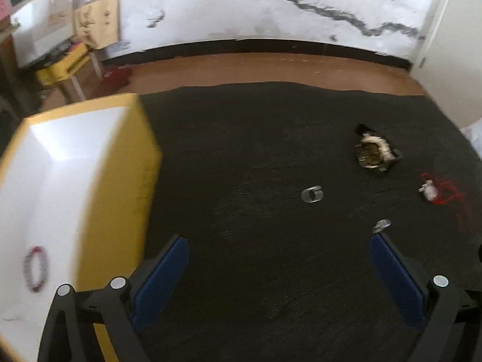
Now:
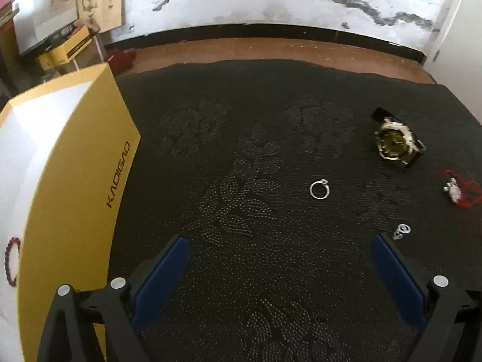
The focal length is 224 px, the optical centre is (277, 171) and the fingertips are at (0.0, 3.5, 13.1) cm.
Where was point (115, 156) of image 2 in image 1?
[141, 174]
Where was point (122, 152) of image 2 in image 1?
[146, 169]
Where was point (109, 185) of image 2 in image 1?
[137, 200]
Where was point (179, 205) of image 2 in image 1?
[195, 212]
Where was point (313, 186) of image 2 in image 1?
[305, 192]
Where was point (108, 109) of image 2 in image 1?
[136, 131]
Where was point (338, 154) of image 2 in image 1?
[326, 165]
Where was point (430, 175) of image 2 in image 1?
[407, 178]
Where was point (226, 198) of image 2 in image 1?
[233, 205]
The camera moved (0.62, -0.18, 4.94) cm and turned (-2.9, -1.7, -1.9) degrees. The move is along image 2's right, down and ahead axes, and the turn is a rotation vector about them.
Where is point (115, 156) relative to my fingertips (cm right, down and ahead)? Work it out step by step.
In image 1: (141, 174)
Lens distortion: too large to triangulate
Estimated depth ≈ 17.7 cm
Right of the camera ≈ -15.8 cm
Down from the camera ≈ -1.4 cm
From the fingertips = (right, down, depth) − fingertips = (-15.8, -1.4, 17.7) − (0.0, 3.5, 13.1) = (-15.8, -4.9, 4.6) cm
Between the fingers? no
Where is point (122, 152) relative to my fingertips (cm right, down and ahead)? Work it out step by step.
In image 1: (146, 169)
Lens distortion: too large to triangulate
Estimated depth ≈ 19.0 cm
Right of the camera ≈ -15.9 cm
Down from the camera ≈ -2.0 cm
From the fingertips = (right, down, depth) − fingertips = (-15.9, -2.0, 19.0) − (0.0, 3.5, 13.1) = (-15.9, -5.5, 5.9) cm
Between the fingers? no
